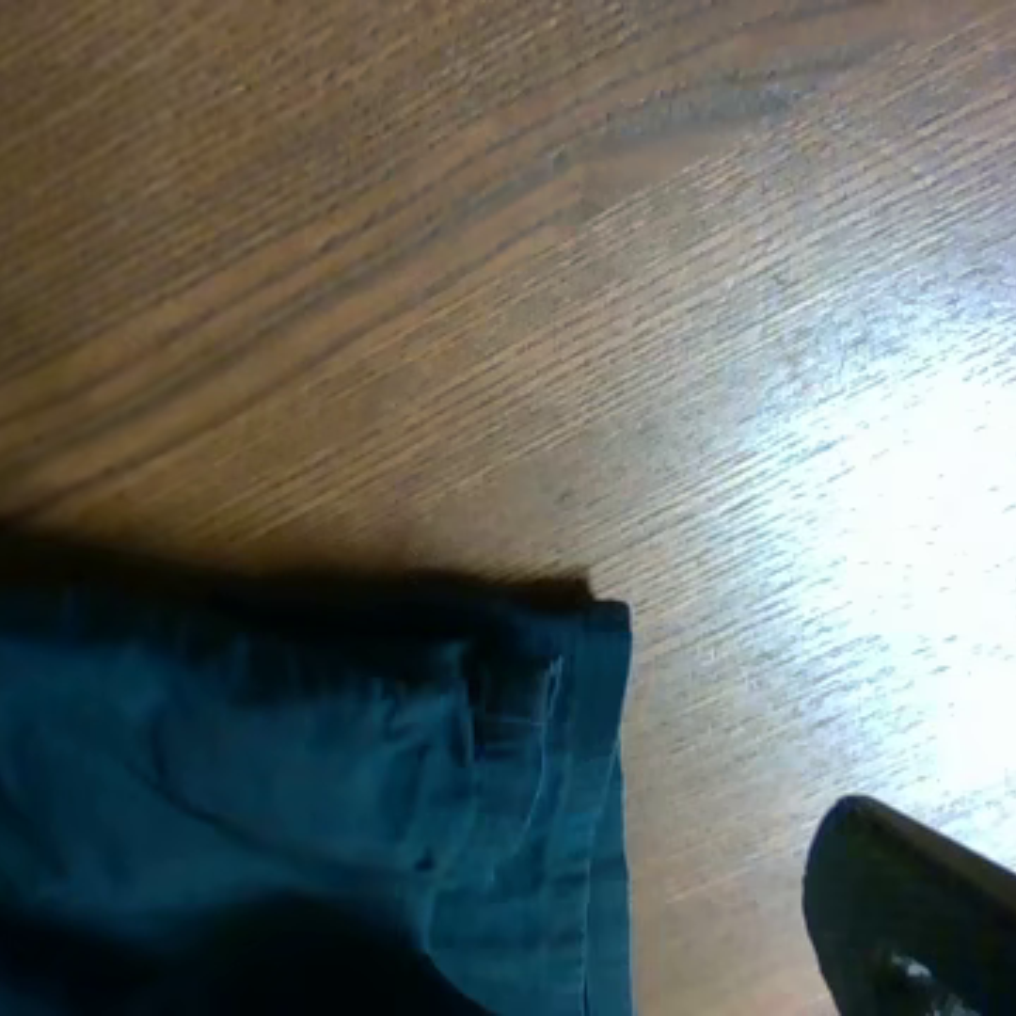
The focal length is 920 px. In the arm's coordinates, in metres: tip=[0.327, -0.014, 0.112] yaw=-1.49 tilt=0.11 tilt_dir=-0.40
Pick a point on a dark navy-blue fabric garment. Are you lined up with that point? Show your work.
Dark navy-blue fabric garment: at (235, 766)
Going straight down, the gripper lands at: (362, 483)
Offset right in the picture ≈ -0.026 m
Offset up in the picture ≈ -0.046 m
Picture right, in the arm's axes = (cos(yaw), sin(yaw)) = (cos(-1.49), sin(-1.49)) = (0.081, -0.997)
Picture up, in the arm's axes = (-sin(yaw), cos(yaw)) = (0.997, 0.081)
Move = offset right × picture right + offset up × picture up = -0.026 × (0.081, -0.997) + (-0.046) × (0.997, 0.081) = (-0.048, 0.022) m
Goal = tip + move = (0.327, -0.014) + (-0.048, 0.022) = (0.279, 0.008) m
Length of the move = √((-0.048)² + 0.022²) = 0.053 m
Lined up (within 0.02 m)? 0.053 ≥ 0.02, so no
